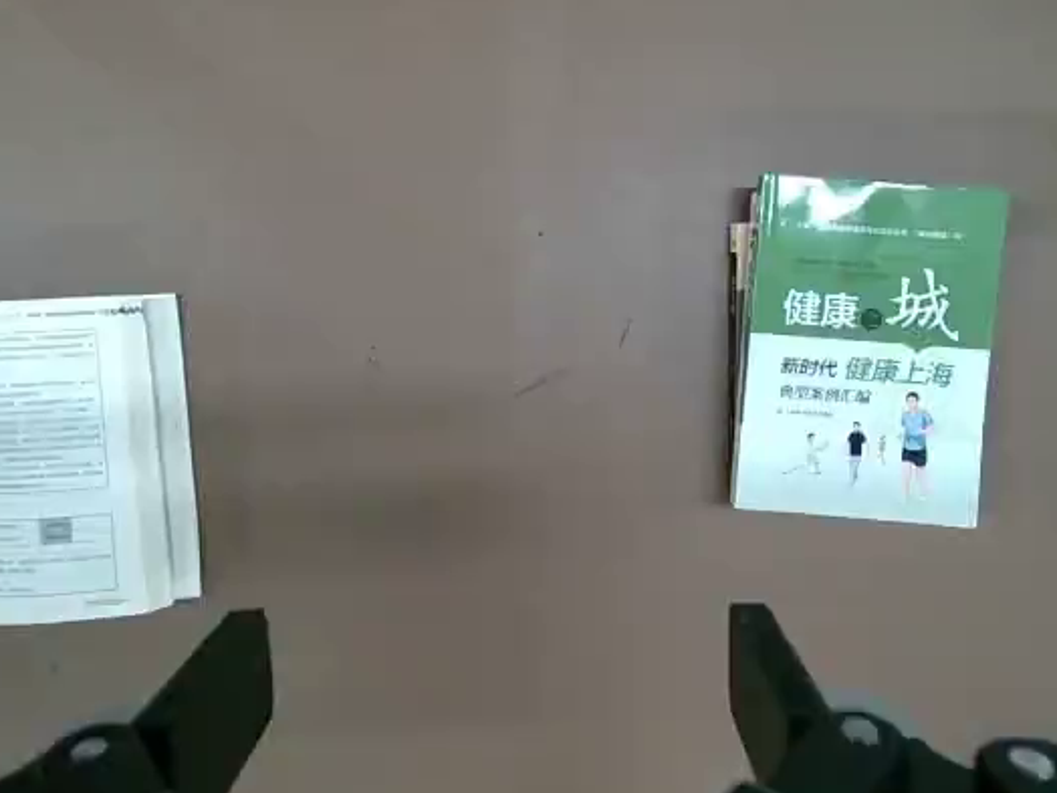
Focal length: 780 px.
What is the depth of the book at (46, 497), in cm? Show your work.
True size ≈ 24.1 cm
Endpoints: (38, 302), (52, 620)
Apparent size = √((52 - 38)² + (620 - 302)²) = 318 px
Depth = focal length × true size / apparent size = 780 × 24.1 / 318 = 59.1 cm
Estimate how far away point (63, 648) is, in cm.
61.6
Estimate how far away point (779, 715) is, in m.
0.105
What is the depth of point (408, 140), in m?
0.590
